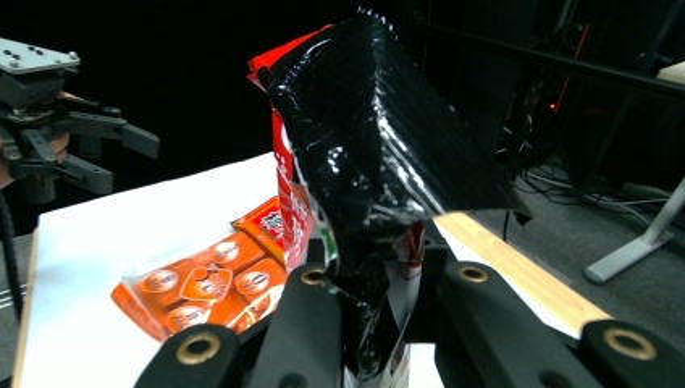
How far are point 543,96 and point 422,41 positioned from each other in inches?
31.75

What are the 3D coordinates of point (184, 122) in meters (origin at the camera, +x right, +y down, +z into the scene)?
(-0.545, -0.249, 1.216)

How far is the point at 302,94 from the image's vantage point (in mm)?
75

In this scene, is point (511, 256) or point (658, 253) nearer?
point (511, 256)

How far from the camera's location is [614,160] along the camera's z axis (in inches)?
67.05

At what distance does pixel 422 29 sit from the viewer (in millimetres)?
1396

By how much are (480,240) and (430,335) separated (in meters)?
0.47

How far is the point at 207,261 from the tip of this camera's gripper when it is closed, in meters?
0.37

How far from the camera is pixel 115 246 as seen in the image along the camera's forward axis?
1.563 feet

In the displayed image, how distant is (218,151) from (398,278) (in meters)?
1.37

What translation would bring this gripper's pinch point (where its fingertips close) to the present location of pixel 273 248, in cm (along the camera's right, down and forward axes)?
(-9.8, 6.5, 34.8)

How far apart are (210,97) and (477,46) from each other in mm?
938

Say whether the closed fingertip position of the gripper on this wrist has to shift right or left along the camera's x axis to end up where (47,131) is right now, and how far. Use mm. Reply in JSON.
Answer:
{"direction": "left", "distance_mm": 279}

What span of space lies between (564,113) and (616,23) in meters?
0.46

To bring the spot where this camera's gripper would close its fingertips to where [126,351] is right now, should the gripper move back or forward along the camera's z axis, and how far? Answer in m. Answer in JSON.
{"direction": "forward", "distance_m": 0.245}

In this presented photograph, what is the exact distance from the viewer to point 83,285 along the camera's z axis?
424 millimetres

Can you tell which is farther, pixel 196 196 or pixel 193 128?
pixel 193 128

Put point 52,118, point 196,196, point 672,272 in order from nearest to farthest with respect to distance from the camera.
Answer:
point 52,118 → point 196,196 → point 672,272

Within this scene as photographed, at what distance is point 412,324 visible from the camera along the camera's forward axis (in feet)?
0.25

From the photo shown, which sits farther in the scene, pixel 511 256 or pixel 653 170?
pixel 653 170

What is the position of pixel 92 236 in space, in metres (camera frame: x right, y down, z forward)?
(-0.351, 0.061, 0.491)

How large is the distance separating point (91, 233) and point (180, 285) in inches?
8.14

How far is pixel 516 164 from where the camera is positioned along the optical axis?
1790 mm

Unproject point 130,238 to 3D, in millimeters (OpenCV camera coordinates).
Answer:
(-297, 63, 490)

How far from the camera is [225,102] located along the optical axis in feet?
4.19

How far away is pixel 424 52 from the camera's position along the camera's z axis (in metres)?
1.47

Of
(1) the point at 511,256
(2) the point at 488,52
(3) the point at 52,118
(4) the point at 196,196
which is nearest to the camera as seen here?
(3) the point at 52,118
